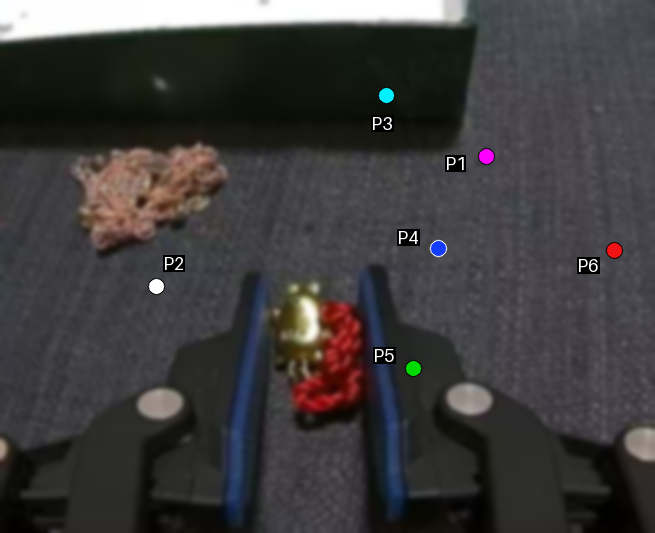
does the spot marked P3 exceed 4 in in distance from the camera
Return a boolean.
True
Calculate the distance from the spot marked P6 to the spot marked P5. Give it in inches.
Straight line: 2.8 in.
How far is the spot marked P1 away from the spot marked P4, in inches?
Roughly 1.2 in.
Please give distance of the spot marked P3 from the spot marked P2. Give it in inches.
About 3.0 in, straight-line.
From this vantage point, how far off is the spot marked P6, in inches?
I'd estimate 5.2 in.
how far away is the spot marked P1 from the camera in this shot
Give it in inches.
I'd estimate 5.9 in.
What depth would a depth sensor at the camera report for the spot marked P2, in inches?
5.5 in from the camera.
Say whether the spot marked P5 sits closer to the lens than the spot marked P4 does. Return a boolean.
True
